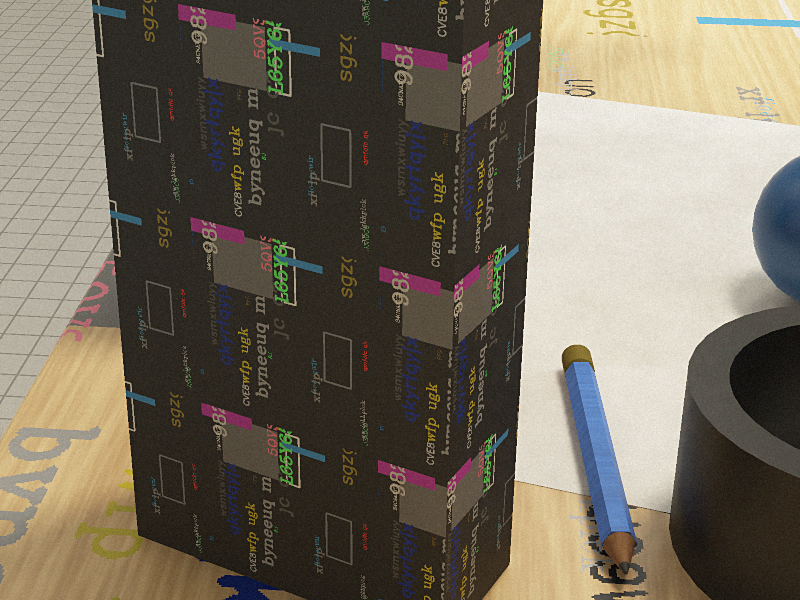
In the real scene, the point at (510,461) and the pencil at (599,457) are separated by 57 mm, point to point.
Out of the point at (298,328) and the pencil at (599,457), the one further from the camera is the pencil at (599,457).
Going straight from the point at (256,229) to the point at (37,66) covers 3036 mm.
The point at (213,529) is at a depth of 382 mm.
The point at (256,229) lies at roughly 332 mm from the camera.
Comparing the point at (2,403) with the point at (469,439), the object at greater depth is the point at (2,403).
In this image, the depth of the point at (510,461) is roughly 370 mm.
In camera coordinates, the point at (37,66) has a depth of 3229 mm.
